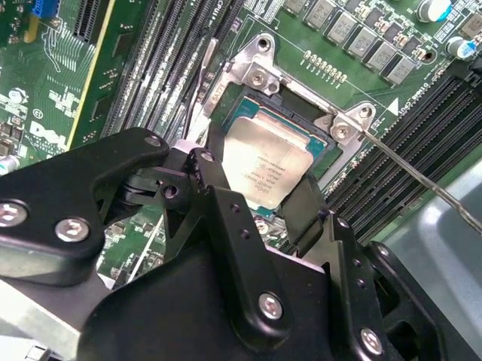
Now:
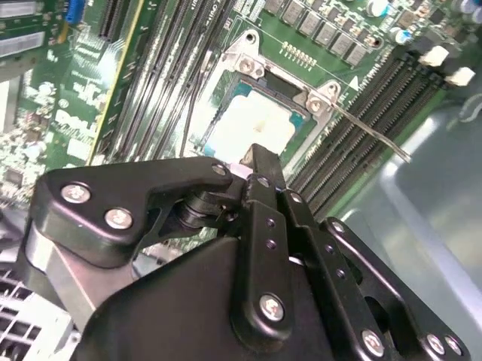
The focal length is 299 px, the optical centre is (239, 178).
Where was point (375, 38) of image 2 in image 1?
[427, 50]
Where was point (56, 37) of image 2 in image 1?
[21, 35]
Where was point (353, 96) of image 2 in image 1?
[391, 122]
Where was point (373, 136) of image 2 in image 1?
[413, 172]
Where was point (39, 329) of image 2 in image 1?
out of view
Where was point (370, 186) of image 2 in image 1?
[405, 231]
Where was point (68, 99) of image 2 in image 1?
[43, 109]
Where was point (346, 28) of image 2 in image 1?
[388, 35]
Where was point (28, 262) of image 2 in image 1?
out of view
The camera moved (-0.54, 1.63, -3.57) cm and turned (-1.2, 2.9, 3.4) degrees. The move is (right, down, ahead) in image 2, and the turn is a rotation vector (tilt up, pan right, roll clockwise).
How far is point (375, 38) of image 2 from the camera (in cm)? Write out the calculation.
In image 1: (427, 50)
Lens distortion: small
With the camera's turn undone = (427, 50) rotated by (1.2, -2.9, -3.4) degrees = (400, 36)
Parallax in x = 400 - 375 = 25 px
Pixels from centre = 400 - 239 = 161 px
Depth = (focal length · move right - pixels from centre · move ahead) / parallax = (299 · (-0.54) - 161 · (-3.57)) / 25 = (-161.46 - (-574.77)) / 25 = 413.31 / 25 = 16.5 cm
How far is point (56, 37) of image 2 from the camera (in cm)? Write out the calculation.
In image 1: (21, 35)
Lens distortion: small
With the camera's turn undone = (21, 35) rotated by (1.2, -2.9, -3.4) degrees = (-14, 36)
Parallax in x = -14 - 56 = -70 px
Pixels from centre = -14 - 239 = -253 px
Depth = (focal length · move right - pixels from centre · move ahead) / parallax = (299 · (-0.54) - (-253) · (-3.57)) / (-70) = (-161.46 - 903.21) / (-70) = -1064.67 / (-70) = 15.2 cm
